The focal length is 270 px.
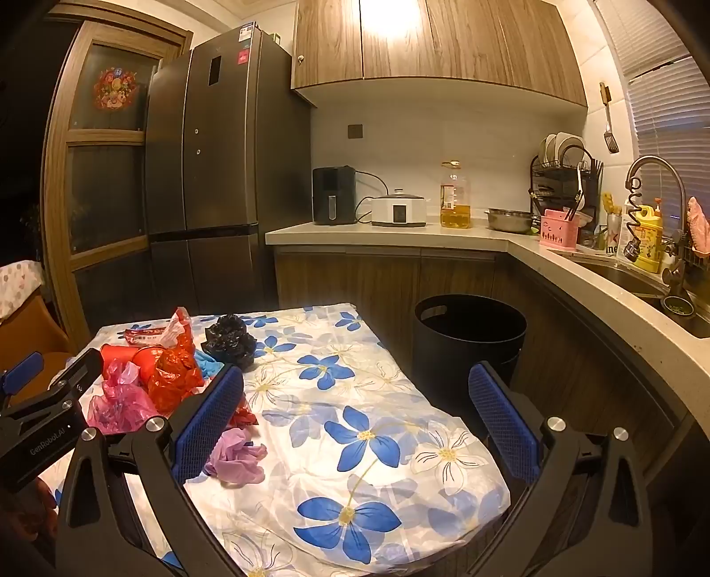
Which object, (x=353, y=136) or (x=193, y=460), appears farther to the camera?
(x=353, y=136)

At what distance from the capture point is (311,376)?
0.42m

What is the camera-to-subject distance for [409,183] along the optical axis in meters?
1.43

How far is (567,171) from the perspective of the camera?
0.90 meters

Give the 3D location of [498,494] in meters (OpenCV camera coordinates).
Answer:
(0.158, 0.221, 0.205)

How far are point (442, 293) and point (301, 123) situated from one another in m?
1.16

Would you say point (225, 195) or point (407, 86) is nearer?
point (225, 195)

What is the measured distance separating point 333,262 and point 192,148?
0.81m

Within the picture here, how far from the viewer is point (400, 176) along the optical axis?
4.673ft

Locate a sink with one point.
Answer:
[644, 280]

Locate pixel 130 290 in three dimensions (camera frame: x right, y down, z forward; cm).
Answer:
(-120.1, -0.8, 111.4)

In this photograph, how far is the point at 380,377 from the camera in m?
0.44

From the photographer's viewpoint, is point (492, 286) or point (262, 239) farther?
point (262, 239)

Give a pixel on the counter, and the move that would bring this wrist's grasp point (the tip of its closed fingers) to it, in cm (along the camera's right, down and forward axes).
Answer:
(400, 233), offset (16.8, -25.0, 85.6)

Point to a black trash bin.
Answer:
(471, 337)

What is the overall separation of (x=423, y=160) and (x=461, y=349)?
1.30 m

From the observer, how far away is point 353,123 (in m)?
1.38

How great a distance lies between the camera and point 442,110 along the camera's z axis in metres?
1.25

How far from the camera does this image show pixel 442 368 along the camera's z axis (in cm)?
42.0

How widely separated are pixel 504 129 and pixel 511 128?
4.9cm

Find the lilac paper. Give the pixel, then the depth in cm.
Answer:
(238,457), 24.6 cm
